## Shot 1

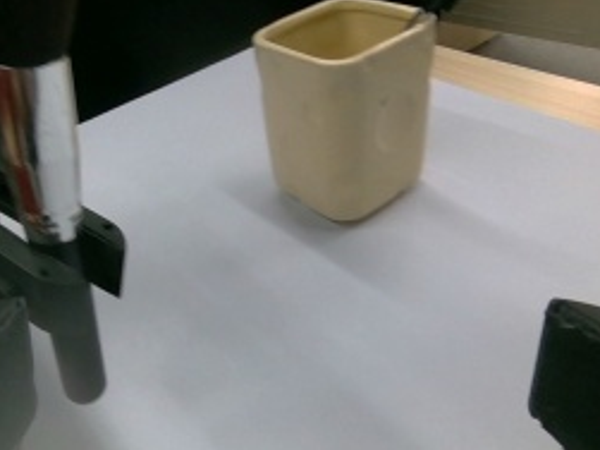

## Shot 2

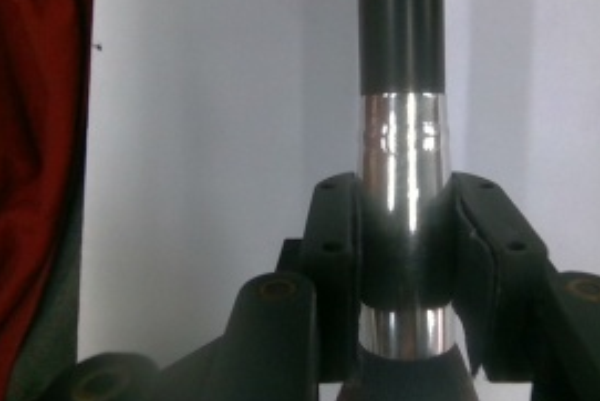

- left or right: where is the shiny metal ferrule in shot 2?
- right
